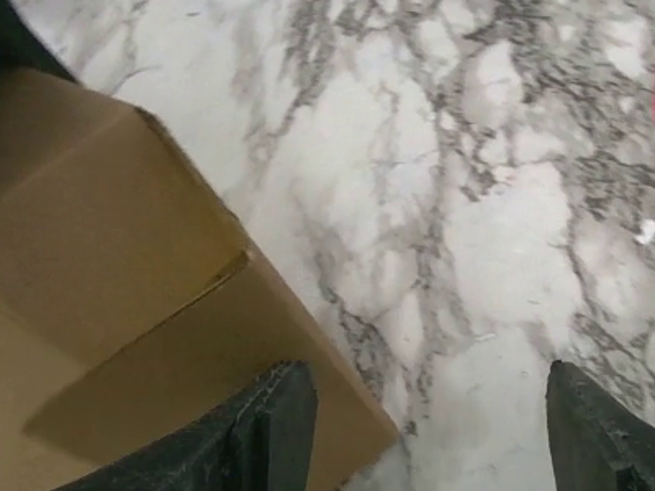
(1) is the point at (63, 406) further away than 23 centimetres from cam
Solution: No
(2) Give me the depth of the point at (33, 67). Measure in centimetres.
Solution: About 19.8 centimetres
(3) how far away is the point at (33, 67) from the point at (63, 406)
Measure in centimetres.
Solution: About 8.8 centimetres
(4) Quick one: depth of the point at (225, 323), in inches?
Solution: About 6.4 inches
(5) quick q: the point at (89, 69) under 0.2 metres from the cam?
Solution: No
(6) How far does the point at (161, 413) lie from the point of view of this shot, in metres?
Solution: About 0.171 metres
